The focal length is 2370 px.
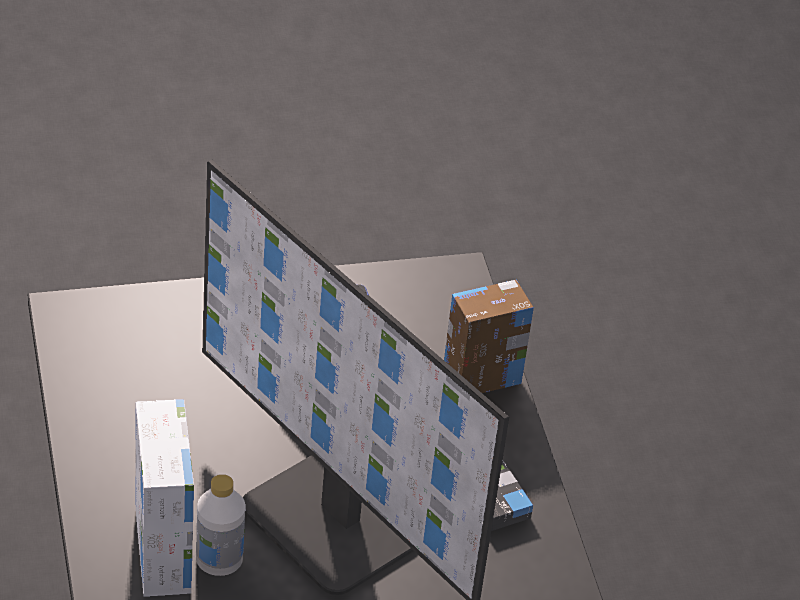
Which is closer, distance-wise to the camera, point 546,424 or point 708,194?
point 546,424

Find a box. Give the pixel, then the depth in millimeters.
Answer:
(489, 335), 3440 millimeters

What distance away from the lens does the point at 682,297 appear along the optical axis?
4798 mm

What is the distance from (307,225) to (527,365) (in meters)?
0.574

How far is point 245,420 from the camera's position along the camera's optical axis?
3450 mm

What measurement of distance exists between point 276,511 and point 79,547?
0.277 m

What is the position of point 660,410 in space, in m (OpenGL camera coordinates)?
(0.501, -0.212, -4.564)

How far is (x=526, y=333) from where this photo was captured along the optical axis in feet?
11.383

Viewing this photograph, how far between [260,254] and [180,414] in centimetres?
23.7

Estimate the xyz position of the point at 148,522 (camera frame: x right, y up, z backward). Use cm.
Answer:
(-32.8, -29.0, -309.7)

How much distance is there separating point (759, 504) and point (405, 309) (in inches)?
42.34

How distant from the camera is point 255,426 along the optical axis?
11.295ft

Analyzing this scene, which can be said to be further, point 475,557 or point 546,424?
point 546,424

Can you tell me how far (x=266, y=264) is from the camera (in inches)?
123.55

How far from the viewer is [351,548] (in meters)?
3.279

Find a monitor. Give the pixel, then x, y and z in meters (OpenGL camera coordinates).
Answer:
[346,408], at (-0.071, -0.143, -3.136)

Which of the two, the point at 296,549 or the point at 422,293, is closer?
the point at 296,549

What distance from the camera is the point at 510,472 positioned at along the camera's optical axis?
11.082 feet

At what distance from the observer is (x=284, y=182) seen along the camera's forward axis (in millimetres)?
4957
